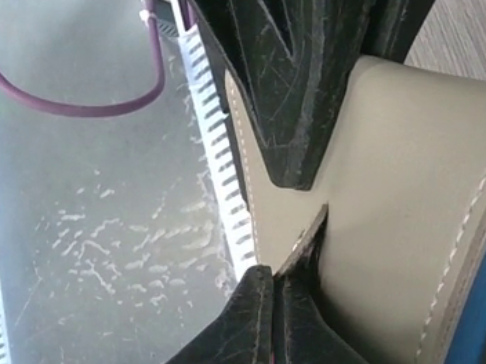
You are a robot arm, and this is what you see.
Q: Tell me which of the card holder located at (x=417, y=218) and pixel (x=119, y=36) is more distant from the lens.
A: pixel (x=119, y=36)
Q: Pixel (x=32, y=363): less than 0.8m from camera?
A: yep
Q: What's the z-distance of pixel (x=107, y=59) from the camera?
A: 0.549m
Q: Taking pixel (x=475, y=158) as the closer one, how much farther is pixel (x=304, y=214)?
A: 0.049m
